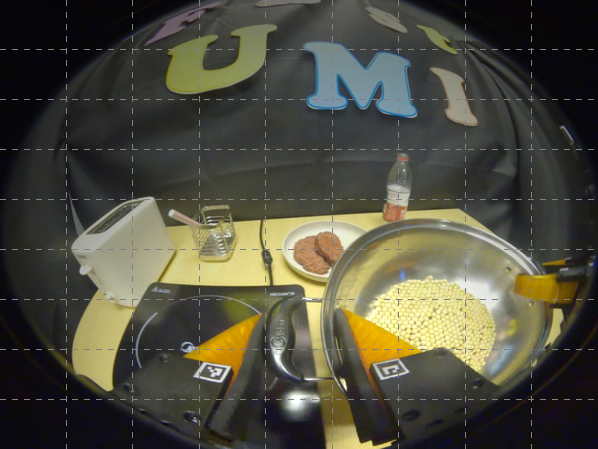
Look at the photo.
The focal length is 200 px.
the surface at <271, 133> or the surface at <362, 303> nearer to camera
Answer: The surface at <362, 303>.
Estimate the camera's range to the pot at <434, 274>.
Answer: About 23.3cm.
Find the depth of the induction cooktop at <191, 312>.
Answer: About 23.8cm.
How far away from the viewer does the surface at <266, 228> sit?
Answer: About 56.2cm.
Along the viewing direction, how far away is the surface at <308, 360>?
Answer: About 18.1cm.
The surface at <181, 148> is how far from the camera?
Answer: About 45.6cm.
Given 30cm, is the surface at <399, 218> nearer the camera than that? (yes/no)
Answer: No.
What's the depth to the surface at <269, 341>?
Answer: About 9.7cm.
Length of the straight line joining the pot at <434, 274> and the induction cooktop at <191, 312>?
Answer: About 36.5cm.
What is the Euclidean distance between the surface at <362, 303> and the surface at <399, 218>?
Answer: About 35.2cm.
